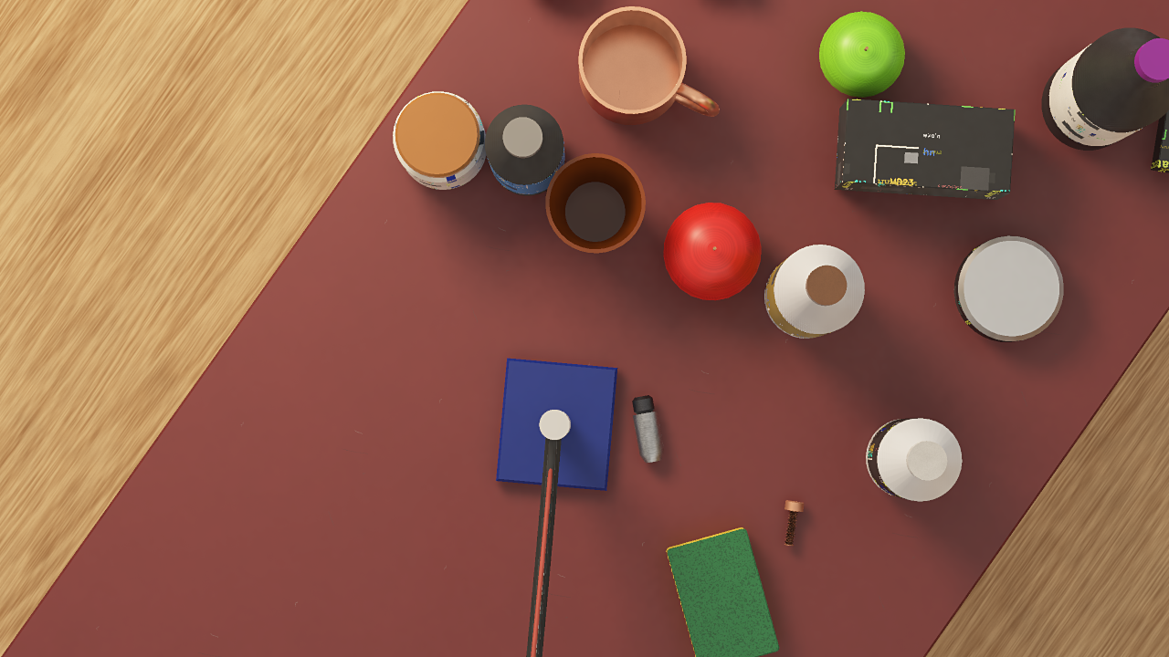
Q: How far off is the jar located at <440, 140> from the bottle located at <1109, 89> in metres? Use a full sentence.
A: The bottle located at <1109, 89> and the jar located at <440, 140> sit about 0.52 m from each other.
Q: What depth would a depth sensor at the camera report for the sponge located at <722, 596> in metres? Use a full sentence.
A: The z-distance from the camera to the sponge located at <722, 596> is 2.35 m.
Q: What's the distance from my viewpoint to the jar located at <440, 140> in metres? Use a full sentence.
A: From the viewpoint of this photo, the jar located at <440, 140> is 2.30 m away.
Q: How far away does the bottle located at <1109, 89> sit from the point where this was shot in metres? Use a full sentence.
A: The camera is separated from the bottle located at <1109, 89> by 2.18 m.
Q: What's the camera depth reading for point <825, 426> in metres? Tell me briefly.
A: Point <825, 426> appears at a camera distance of 2.39 m.
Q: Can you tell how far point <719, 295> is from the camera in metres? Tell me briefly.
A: The z-distance from the camera to point <719, 295> is 2.34 m.
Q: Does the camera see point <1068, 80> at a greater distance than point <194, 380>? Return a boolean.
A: False
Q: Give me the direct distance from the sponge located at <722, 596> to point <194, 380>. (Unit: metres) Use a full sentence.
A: The sponge located at <722, 596> and point <194, 380> sit about 0.85 m from each other.
